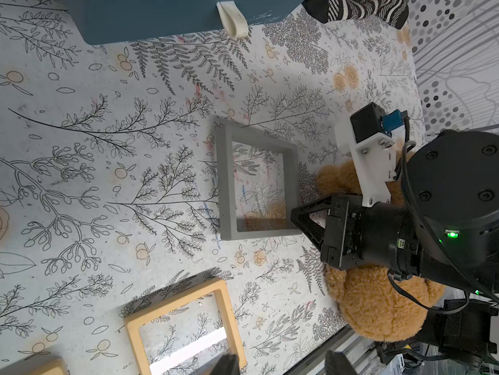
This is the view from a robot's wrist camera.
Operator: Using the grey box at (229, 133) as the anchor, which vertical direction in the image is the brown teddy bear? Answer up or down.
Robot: down
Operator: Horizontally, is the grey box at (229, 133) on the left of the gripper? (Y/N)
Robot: Y
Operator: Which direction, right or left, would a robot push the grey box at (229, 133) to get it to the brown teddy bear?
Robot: right
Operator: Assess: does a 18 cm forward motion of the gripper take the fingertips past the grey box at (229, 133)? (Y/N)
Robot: N
